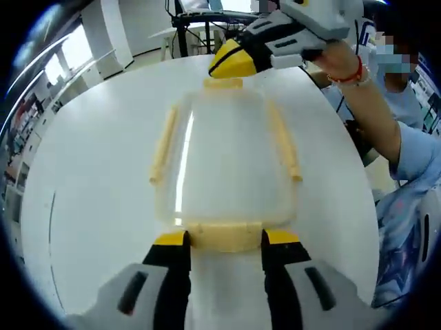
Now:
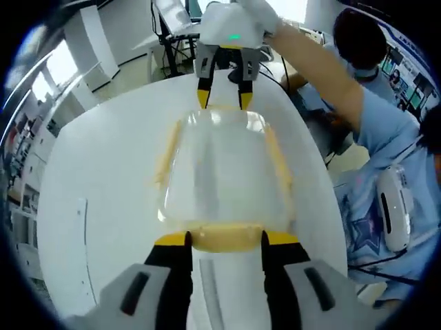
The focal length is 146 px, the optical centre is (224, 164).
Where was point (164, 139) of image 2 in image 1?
[149, 124]
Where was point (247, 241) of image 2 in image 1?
moved
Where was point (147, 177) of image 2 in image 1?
[115, 175]
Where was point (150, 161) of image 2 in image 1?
[124, 152]
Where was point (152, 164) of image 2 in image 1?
[126, 157]
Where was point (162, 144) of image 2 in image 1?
[145, 130]
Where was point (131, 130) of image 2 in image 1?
[116, 111]
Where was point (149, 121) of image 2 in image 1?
[139, 101]
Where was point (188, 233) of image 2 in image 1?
on the gripper
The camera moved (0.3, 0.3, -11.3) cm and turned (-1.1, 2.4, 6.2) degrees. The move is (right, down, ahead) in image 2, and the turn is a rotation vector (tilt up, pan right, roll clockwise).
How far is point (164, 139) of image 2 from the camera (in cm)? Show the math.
In image 1: (149, 124)
Lens distortion: too large to triangulate
Depth by eye ≈ 30.9 cm
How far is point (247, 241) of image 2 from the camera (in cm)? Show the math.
In image 1: it moved, so can't triangulate
Depth by eye ≈ 11.1 cm
